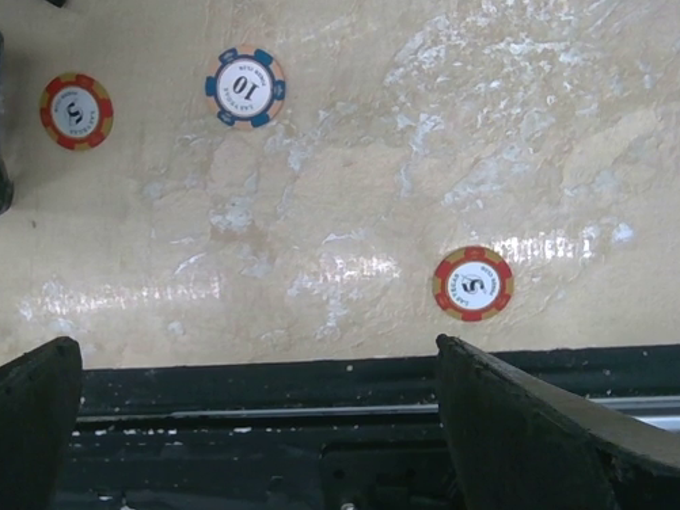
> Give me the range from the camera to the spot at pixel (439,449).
Looks like 34.1 centimeters.
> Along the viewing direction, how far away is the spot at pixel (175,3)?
I'd estimate 27.9 centimeters.
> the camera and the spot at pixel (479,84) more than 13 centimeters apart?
Yes.
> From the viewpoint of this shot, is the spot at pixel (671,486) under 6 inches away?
Yes.
